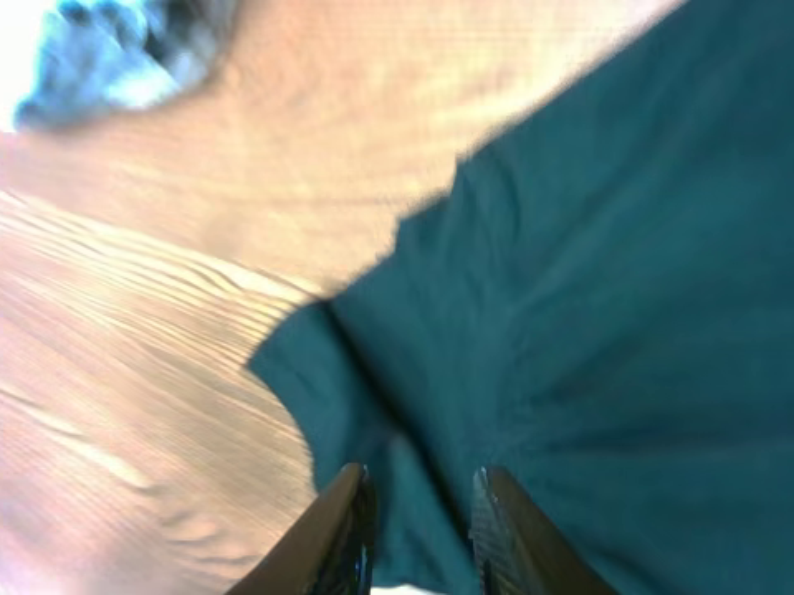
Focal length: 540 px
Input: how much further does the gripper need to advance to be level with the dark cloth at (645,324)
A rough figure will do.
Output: 116 mm
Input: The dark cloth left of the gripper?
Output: Nope
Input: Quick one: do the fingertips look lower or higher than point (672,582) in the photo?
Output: Higher
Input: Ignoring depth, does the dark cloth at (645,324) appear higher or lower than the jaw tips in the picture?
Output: Higher
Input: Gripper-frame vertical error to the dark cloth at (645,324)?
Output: Down by 27 mm
